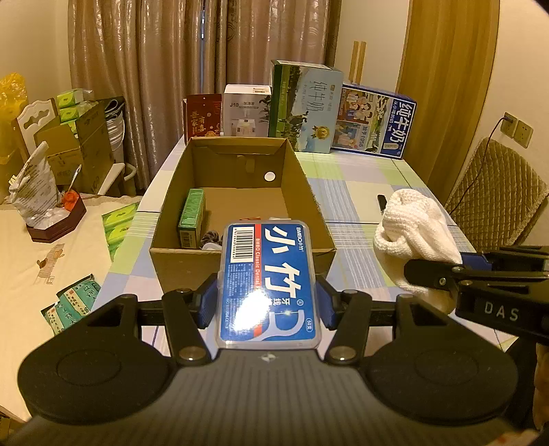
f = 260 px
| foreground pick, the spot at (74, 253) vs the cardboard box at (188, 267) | the cardboard box at (188, 267) |
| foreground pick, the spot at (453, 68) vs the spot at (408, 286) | the spot at (408, 286) |
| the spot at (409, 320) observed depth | 70 mm |
